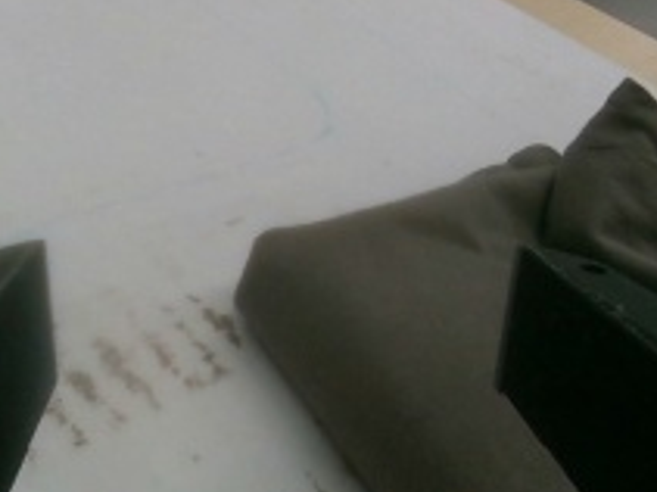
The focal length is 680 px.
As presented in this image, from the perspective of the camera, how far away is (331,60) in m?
0.337

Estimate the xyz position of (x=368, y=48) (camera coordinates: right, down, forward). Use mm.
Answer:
(19, -101, 357)

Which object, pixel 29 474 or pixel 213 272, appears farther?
pixel 213 272

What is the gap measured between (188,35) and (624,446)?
28.8 cm

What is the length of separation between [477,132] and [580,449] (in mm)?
245

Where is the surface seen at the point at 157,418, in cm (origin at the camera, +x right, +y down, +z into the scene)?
(-4.4, 4.5, 17.0)

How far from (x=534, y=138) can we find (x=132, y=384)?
22.6cm

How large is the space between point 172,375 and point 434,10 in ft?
1.003

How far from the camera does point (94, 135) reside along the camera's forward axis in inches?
9.79

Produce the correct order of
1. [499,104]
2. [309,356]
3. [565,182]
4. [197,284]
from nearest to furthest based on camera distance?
[309,356] → [197,284] → [565,182] → [499,104]

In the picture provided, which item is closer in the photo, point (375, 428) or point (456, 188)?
point (375, 428)

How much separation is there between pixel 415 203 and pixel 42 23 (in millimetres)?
203

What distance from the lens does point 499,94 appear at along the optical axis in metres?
0.350

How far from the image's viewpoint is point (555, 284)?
0.094 meters

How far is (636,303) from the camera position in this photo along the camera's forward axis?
0.289 feet

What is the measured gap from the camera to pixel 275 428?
0.178m

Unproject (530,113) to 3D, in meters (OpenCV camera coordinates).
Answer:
(0.093, -0.062, 0.343)

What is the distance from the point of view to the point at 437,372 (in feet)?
0.548

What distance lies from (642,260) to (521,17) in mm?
262

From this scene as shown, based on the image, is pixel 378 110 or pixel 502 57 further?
pixel 502 57

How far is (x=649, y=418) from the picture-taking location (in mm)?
79

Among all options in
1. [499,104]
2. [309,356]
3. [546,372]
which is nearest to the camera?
[546,372]

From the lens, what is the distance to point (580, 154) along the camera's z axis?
0.766 ft
